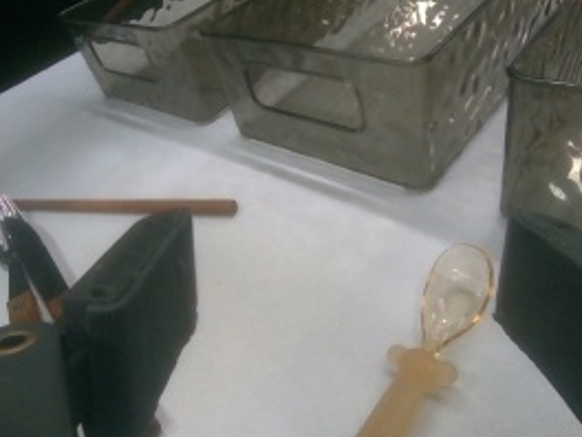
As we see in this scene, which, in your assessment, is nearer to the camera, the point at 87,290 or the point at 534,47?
the point at 87,290

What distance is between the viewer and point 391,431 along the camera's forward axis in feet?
0.534

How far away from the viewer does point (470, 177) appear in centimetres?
25.6

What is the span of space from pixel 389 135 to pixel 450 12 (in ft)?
0.757

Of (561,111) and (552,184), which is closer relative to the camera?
(561,111)

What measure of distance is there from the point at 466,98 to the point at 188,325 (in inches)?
8.30

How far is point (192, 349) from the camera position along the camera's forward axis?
0.218 metres

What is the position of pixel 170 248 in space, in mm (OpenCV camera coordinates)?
(-20, 5, 82)

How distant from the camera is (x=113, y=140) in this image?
14.85 inches

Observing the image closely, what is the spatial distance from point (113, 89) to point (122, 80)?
2.7 cm

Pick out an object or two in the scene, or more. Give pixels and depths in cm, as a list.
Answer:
- translucent amber plastic spoon [428, 356]: 18.0 cm

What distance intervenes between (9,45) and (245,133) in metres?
0.386

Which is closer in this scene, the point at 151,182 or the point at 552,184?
the point at 552,184

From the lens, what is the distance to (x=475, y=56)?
0.782 feet

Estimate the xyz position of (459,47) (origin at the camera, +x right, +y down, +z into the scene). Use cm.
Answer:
(8.0, -8.1, 22.2)

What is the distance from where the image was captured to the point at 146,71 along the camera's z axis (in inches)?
14.21

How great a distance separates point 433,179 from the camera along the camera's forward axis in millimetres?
253

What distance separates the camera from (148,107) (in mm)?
401
